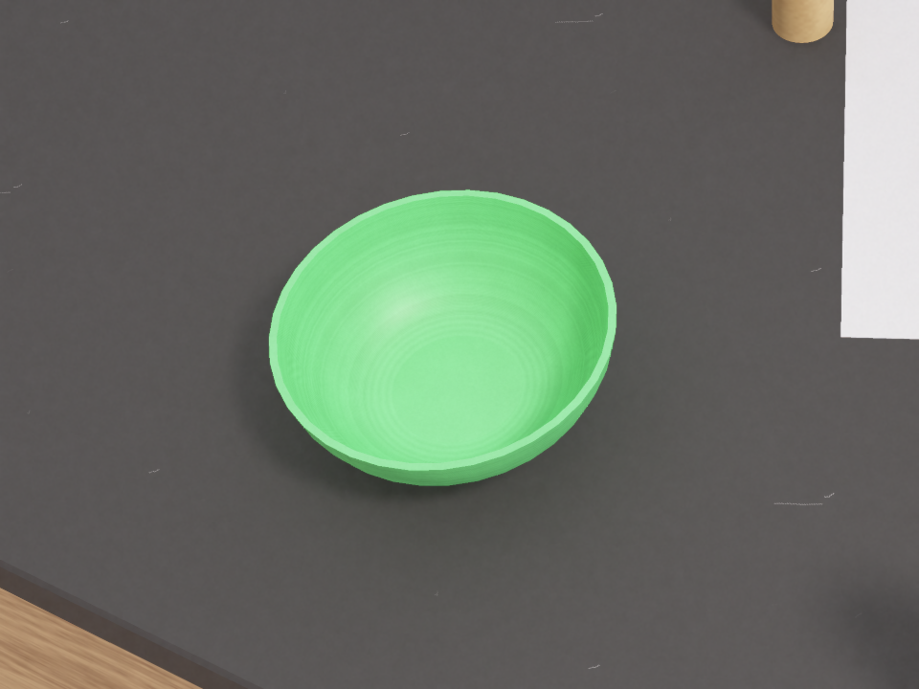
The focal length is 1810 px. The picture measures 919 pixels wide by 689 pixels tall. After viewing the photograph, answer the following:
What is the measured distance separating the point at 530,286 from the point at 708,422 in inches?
3.59

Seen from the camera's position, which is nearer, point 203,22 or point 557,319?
point 557,319

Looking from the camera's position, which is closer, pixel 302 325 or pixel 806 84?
pixel 302 325

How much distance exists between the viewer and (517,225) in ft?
2.37

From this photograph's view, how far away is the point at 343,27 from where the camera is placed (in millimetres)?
859

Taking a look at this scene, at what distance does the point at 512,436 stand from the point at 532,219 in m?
0.09

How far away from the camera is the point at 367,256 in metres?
0.73

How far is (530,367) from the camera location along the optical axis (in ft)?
2.36

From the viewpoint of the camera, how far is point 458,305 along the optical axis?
73.9 cm

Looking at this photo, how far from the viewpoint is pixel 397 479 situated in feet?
2.17

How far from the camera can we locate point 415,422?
28.01 inches

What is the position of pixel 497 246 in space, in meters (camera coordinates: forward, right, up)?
(0.731, 0.015, 0.040)

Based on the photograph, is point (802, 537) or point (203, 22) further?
point (203, 22)

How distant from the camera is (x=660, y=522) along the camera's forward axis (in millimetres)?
674

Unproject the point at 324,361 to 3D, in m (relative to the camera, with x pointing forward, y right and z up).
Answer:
(0.717, -0.054, -0.007)

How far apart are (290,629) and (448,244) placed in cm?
17.0

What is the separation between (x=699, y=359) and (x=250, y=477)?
0.18 m

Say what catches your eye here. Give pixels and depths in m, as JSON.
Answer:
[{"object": "bowl", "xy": [444, 336], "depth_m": 0.735}]
